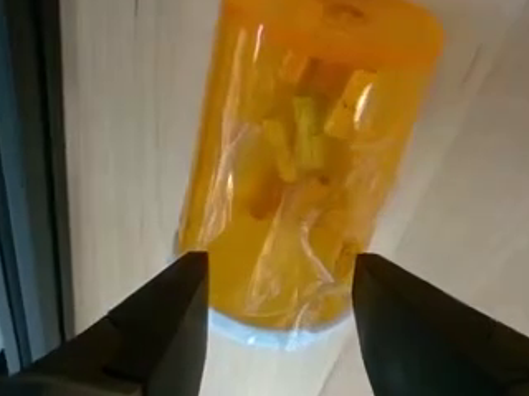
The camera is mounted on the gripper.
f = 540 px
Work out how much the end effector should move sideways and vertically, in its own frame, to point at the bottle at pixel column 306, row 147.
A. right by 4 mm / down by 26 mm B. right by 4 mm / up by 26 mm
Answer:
B
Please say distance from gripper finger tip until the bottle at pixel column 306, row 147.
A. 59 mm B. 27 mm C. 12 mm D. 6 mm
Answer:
B
